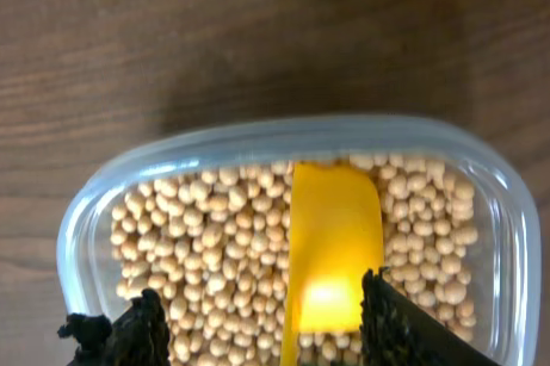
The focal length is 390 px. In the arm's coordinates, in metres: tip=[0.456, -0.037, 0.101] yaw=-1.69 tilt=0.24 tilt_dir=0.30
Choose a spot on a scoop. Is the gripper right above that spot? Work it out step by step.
Scoop: at (334, 247)
Where the gripper would land: (264, 245)
Gap right in the picture ≈ 0.025 m
Gap up in the picture ≈ 0.004 m
Picture right, in the arm's axes = (cos(yaw), sin(yaw)) = (cos(-1.69), sin(-1.69)) = (-0.119, -0.993)
Picture up, in the arm's axes = (-sin(yaw), cos(yaw)) = (0.993, -0.119)
Move = gap right × picture right + gap up × picture up = 0.025 × (-0.119, -0.993) + 0.004 × (0.993, -0.119) = (0.001, -0.025) m
New position = tip + move = (0.456, -0.037) + (0.001, -0.025) = (0.457, -0.062) m
Distance to move = √(0.001² + (-0.025)²) = 0.025 m
Lined up (within 0.02 m)? 0.025 ≥ 0.02, so no
